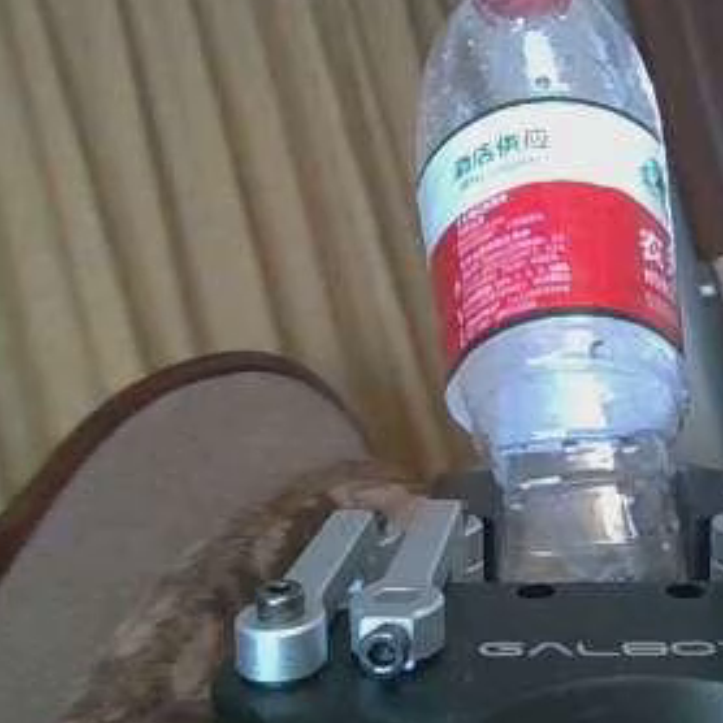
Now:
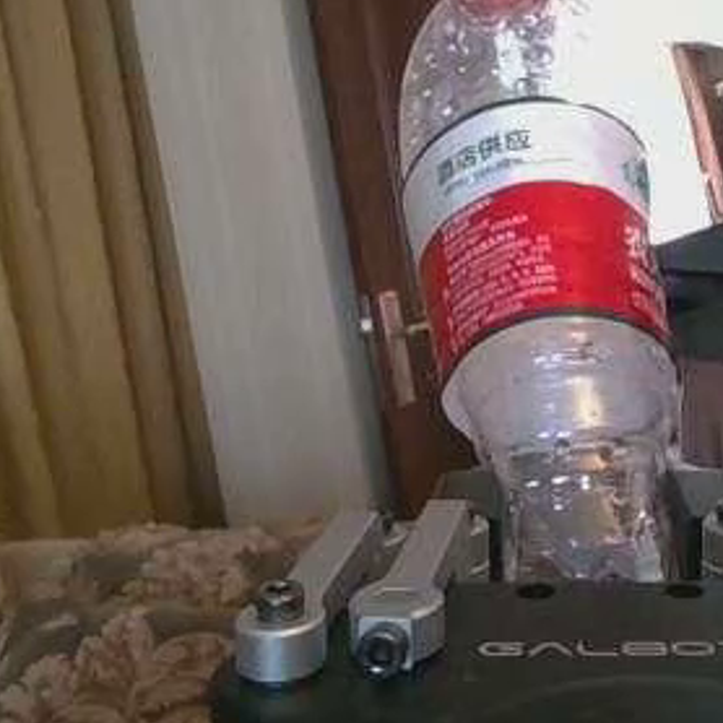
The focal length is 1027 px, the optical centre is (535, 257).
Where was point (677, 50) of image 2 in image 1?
out of view
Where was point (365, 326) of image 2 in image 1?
[706, 291]
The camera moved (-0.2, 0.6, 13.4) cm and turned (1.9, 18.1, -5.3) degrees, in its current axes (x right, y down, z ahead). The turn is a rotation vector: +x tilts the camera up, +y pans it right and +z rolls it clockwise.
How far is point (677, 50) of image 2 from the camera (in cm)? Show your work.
Same point in image 1: out of view, so can't triangulate
Estimated depth: about 268.4 cm
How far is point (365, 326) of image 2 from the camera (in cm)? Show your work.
Same point in image 1: (706, 291)
Lens distortion: small
With the camera's turn undone = (706, 291) rotated by (-1.9, -18.1, 5.3) degrees = (374, 326)
Disparity in x = 374 - 365 = 9 px, too small to triangulate
Estimated depth: about 209.3 cm
